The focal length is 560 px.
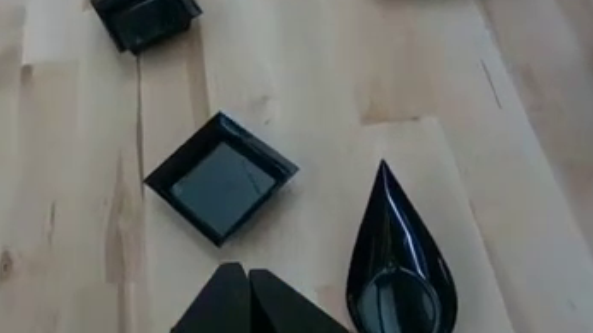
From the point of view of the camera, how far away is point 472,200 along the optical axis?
12.14 inches

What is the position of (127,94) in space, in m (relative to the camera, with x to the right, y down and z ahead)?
(-0.111, -0.047, 0.353)

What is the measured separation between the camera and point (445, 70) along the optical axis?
354mm

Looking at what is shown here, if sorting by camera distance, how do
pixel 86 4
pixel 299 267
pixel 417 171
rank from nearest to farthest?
pixel 299 267, pixel 417 171, pixel 86 4

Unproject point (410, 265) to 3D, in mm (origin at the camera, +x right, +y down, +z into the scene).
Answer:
(53, 48, 276)

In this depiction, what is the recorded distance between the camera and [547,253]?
29.3 centimetres

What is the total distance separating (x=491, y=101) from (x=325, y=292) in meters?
0.150

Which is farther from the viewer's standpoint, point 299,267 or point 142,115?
point 142,115

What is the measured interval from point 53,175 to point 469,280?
241 millimetres

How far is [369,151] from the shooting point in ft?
1.069

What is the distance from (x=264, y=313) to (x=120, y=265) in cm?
22.9

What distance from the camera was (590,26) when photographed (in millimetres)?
367

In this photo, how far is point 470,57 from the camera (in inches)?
14.11

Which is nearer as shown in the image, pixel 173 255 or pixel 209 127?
pixel 173 255

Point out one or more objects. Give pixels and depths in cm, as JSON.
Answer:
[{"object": "square plate", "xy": [221, 180], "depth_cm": 31.0}, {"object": "teardrop", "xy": [400, 260], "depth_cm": 27.7}]

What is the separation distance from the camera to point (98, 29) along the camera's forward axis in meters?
0.385

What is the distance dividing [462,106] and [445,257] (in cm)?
9.5

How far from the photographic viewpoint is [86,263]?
293 millimetres
